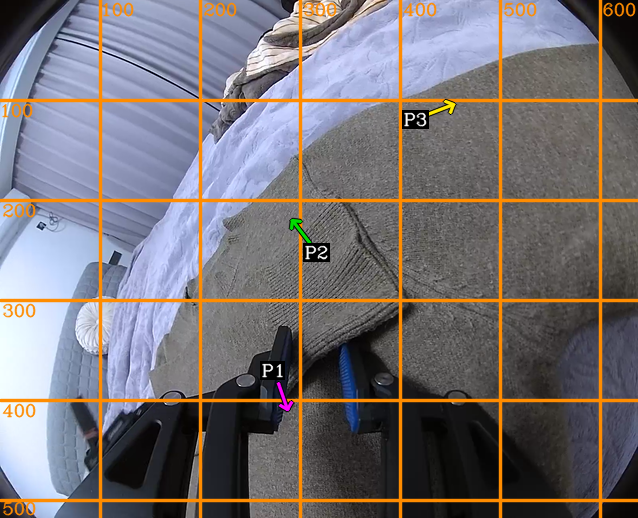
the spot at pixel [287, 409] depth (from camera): 4.5 inches
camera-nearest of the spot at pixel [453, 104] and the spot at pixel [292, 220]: the spot at pixel [453, 104]
